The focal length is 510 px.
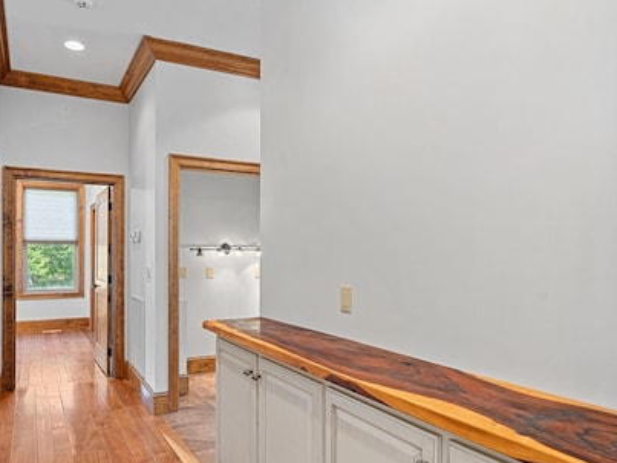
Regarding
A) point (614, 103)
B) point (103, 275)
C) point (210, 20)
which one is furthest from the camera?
point (103, 275)

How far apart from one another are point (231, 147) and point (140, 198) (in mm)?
1007

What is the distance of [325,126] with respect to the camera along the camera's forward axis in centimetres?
237

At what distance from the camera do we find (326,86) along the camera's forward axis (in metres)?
2.37

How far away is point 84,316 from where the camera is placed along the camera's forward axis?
322 inches

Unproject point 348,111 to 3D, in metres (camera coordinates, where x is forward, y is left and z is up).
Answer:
(2.21, -0.17, 0.51)

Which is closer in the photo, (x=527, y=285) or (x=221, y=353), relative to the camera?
(x=527, y=285)

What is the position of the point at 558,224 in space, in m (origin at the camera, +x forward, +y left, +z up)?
(1.32, -0.64, 0.02)

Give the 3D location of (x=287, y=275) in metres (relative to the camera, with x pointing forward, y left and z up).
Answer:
(2.65, 0.11, -0.23)

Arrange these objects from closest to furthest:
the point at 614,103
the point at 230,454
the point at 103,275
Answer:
the point at 614,103, the point at 230,454, the point at 103,275

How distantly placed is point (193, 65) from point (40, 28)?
1114mm

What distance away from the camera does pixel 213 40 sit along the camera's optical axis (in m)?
3.93

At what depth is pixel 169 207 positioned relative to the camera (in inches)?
159

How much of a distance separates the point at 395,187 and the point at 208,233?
3619 mm

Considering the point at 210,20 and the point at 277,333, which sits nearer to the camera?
the point at 277,333

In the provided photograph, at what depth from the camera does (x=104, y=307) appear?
537cm

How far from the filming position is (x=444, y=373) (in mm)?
1571

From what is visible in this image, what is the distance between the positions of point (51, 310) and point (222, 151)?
5.38 metres

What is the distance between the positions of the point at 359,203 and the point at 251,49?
2.49 m

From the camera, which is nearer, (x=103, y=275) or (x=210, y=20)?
(x=210, y=20)

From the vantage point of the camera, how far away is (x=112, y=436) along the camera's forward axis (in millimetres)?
3419

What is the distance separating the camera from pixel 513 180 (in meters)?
1.45

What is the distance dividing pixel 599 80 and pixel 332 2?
141 cm
